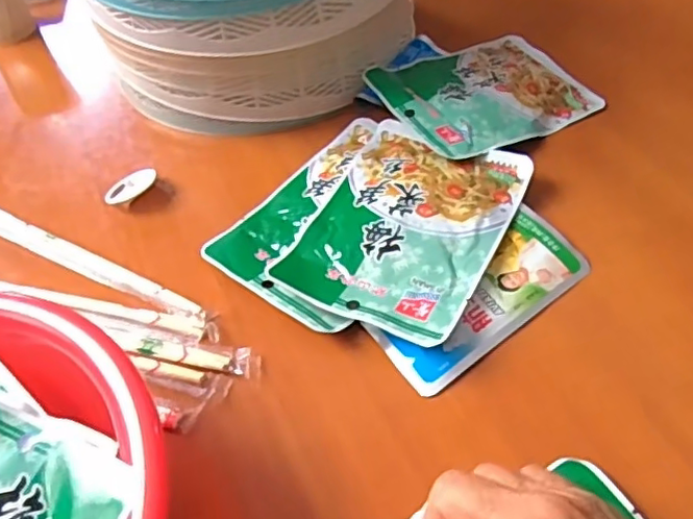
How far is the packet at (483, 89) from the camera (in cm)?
46.4
